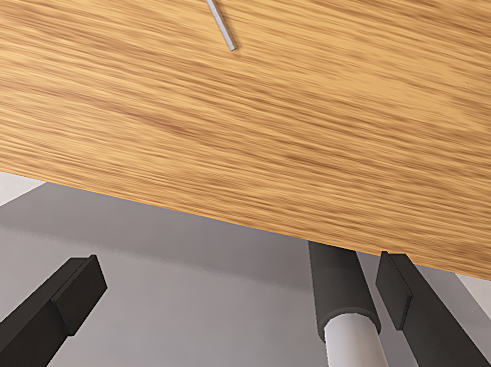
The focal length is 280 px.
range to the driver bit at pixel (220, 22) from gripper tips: 10 in
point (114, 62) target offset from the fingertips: 6 in to the left, 2 in up, 9 in forward
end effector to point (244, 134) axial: 9 in
